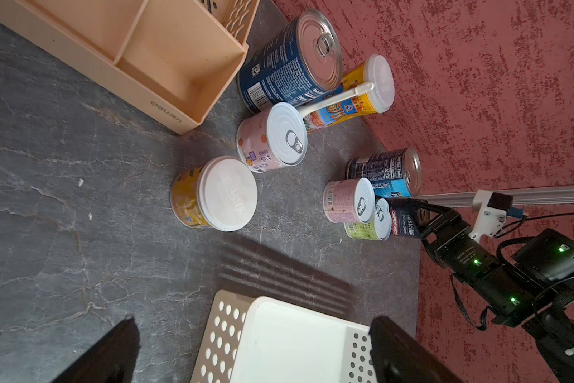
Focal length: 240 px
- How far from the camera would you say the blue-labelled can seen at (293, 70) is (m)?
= 0.270
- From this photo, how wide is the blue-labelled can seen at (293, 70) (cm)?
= 8.4
